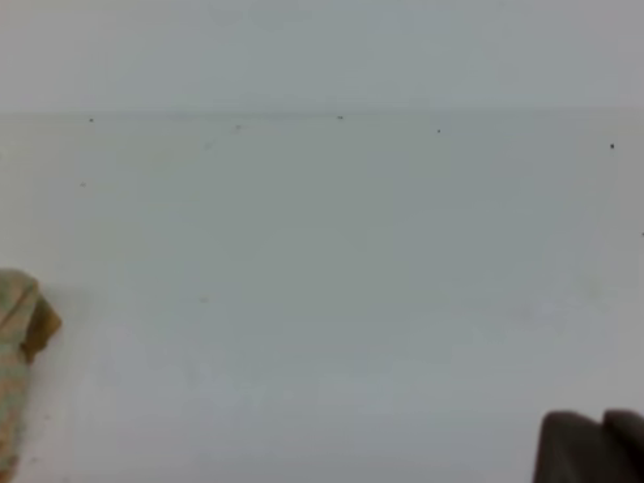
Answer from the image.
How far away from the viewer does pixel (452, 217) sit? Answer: About 44.1 centimeters.
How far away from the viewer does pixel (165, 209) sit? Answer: About 45.0 centimeters.
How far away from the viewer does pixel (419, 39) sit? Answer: About 46.1 centimeters.
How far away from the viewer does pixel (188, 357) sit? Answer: About 36.6 centimeters.
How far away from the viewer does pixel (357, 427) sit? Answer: About 33.8 centimeters.
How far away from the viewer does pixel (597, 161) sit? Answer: About 46.6 centimeters.
